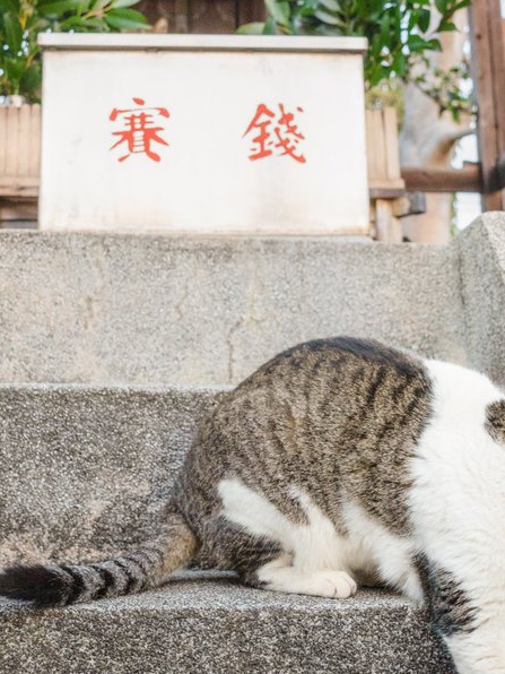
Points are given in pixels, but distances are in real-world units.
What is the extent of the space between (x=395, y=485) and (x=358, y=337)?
22.0 inches

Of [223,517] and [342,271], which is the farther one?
[342,271]

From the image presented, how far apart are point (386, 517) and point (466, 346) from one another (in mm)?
1116

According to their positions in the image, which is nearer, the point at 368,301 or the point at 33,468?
the point at 33,468

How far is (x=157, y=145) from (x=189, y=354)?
3.10 ft

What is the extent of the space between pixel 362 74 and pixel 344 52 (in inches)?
5.0

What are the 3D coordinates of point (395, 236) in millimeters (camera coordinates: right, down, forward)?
(703, -490, 5190)

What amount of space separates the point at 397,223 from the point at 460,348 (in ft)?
6.43

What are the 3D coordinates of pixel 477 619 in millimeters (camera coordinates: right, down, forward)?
(413, 516, 1970)

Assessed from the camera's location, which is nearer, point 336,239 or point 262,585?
point 262,585

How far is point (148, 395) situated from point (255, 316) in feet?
2.39

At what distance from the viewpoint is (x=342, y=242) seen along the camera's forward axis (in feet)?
11.5

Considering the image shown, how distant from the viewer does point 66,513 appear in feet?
8.55

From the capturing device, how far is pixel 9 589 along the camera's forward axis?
1968 mm

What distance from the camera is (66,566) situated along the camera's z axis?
2119 mm

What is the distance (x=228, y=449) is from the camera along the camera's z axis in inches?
97.1

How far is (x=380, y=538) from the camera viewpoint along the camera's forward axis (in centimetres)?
228

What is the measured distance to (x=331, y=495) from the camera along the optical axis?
7.82 ft

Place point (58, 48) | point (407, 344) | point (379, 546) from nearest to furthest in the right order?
point (379, 546)
point (407, 344)
point (58, 48)

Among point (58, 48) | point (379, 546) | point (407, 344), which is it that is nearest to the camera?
point (379, 546)

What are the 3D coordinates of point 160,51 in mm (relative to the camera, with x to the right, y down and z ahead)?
(-339, -1057, 3935)

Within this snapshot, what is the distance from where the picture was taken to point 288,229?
151 inches

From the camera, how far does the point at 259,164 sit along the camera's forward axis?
3.84m
